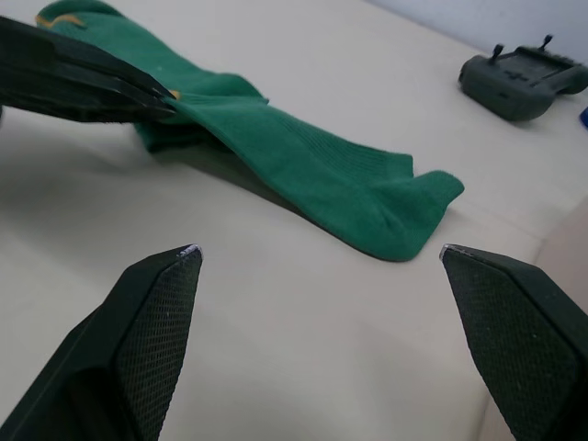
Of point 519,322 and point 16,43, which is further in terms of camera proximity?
point 16,43

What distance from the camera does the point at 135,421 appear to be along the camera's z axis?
61mm

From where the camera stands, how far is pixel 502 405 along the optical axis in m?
0.07

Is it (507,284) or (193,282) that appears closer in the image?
(507,284)

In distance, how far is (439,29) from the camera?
60.4cm

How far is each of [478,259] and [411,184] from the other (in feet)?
0.48

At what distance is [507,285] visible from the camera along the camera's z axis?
0.235ft

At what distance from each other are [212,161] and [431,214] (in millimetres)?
139

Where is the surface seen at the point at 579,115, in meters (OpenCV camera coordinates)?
(0.368, -0.133, 0.453)

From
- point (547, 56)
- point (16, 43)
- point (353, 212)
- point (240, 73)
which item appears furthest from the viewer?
point (547, 56)

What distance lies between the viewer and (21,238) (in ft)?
0.51

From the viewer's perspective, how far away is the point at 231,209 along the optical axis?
0.20 meters

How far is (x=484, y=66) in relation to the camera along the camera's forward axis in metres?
0.38

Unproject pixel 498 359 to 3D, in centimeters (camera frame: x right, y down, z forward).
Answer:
(4.3, 3.0, 7.5)

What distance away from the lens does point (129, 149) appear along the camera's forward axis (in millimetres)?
212

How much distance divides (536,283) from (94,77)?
17.4 cm

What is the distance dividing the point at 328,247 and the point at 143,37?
0.821 ft

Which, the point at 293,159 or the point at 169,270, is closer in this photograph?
the point at 169,270

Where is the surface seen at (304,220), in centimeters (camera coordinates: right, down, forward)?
(0.7, 0.1, 21.7)

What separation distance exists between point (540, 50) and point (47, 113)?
536 millimetres

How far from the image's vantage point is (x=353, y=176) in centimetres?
23.5

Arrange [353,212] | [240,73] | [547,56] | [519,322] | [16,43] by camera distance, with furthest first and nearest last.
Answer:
[547,56], [240,73], [353,212], [16,43], [519,322]
